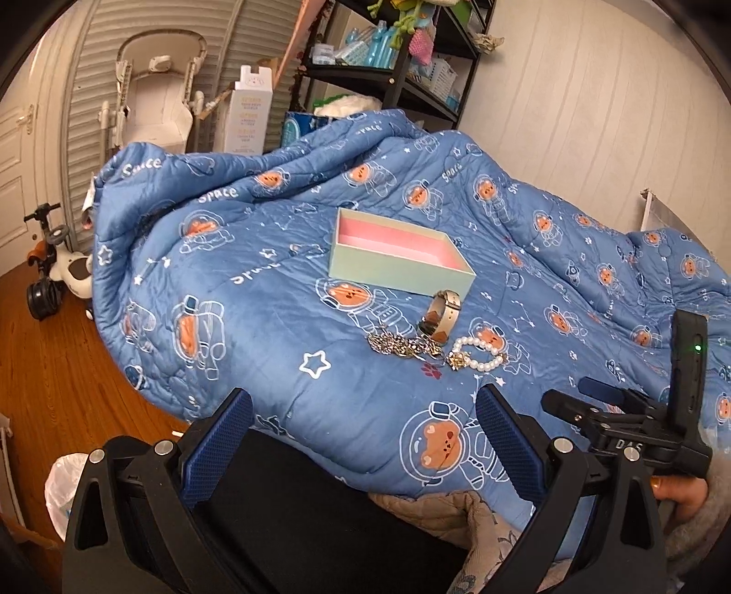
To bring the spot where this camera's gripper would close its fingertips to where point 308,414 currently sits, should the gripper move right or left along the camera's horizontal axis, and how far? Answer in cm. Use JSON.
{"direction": "left", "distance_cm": 4.6}

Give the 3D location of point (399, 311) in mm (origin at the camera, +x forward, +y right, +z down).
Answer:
(334, 42, 4)

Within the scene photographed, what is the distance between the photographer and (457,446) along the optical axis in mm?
203

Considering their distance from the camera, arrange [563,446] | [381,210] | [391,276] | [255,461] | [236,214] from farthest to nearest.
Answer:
[381,210]
[236,214]
[391,276]
[255,461]
[563,446]

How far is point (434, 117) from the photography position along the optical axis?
135.1 cm

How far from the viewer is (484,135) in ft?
4.13

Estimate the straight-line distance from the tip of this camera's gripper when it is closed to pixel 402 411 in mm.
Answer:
108

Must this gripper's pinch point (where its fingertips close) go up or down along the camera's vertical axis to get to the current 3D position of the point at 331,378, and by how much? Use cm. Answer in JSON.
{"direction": "down", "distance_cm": 2.4}

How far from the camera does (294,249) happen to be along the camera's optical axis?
391 millimetres

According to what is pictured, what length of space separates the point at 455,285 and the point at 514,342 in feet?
0.39

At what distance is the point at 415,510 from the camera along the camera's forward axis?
16.9 cm

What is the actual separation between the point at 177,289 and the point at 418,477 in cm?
31.4

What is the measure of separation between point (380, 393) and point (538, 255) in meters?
0.65

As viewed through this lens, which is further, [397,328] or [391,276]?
[391,276]

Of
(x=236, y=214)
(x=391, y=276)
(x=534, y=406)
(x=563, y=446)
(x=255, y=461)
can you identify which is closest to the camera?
(x=563, y=446)

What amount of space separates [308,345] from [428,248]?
1.102 feet

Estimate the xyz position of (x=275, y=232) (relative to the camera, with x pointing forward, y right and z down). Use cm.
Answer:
(40.6, -13.8, -11.6)

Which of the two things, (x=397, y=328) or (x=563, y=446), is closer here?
(x=563, y=446)

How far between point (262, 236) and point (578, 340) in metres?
0.58

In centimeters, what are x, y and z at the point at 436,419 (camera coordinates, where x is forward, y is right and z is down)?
(21.9, 6.0, 9.4)

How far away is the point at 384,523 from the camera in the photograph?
0.581 feet

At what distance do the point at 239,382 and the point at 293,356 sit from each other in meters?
0.06

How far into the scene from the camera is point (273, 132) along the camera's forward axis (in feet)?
4.39

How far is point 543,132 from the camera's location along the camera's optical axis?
1054 millimetres

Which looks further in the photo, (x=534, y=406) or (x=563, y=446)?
(x=534, y=406)

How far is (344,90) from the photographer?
157.9 centimetres

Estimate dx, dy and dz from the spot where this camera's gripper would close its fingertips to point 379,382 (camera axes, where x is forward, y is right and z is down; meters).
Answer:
(0.107, 0.013, 0.030)
